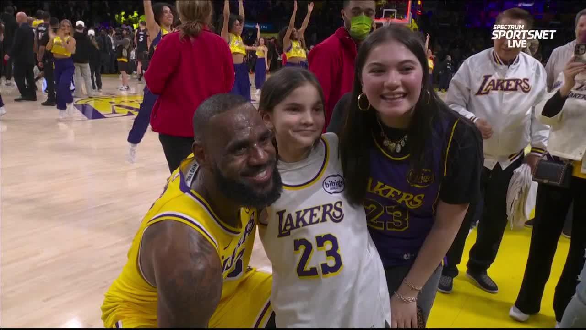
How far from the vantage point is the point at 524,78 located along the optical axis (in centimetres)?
274

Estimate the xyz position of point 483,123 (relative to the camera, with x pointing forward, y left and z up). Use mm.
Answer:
(2594, -1037, 228)

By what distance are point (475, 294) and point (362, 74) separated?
7.07 ft

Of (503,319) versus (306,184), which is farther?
(503,319)

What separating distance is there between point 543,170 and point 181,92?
2.10 metres

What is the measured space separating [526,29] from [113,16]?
19.8 metres

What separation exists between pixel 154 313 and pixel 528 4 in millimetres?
12615

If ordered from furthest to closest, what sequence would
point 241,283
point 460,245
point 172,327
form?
1. point 460,245
2. point 241,283
3. point 172,327

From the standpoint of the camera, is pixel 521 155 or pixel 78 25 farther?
pixel 78 25

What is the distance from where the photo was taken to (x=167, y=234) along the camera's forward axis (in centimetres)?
129

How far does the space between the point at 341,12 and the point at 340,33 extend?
28 cm

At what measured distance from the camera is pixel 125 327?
152 cm

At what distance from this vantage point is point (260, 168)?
1.39m

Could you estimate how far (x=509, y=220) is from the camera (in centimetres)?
292

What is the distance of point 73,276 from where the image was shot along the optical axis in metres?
2.91

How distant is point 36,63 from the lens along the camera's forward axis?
42.3 ft

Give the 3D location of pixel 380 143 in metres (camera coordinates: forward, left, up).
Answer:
(1.51, -0.28, 0.07)

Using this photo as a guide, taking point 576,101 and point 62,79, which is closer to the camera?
point 576,101

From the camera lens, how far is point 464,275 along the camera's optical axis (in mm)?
3293

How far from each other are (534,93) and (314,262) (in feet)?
6.67

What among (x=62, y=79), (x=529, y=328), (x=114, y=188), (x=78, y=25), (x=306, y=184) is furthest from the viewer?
(x=78, y=25)

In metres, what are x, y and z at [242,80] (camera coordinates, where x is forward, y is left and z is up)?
(7.28, 0.77, 1.28)

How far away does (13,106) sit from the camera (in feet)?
29.2
